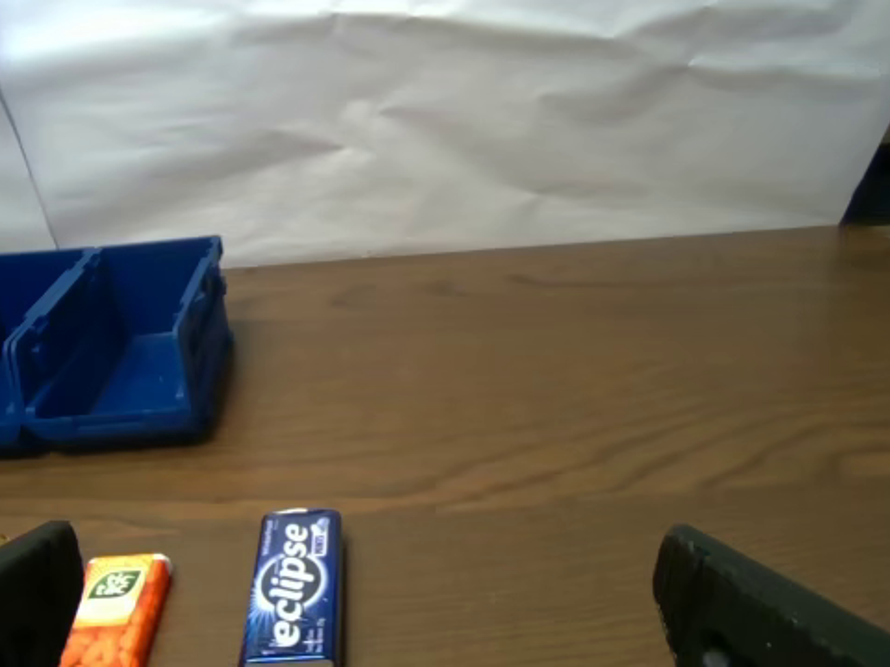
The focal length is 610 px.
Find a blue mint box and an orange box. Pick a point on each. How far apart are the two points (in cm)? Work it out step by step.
Blue mint box: at (295, 595), depth ≈ 25.6 cm
Orange box: at (127, 580), depth ≈ 27.6 cm
Offset in the image plane ≈ 8.0 cm
Depth offset = 27.6 - 25.6 = 2.0 cm
Total distance = √(offset in the image plane² + depth offset²) = √(8.0² + 2.0²) = 8.2 cm
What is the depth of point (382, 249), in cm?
61.0
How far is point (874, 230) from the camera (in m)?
0.620
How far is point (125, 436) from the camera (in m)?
0.363
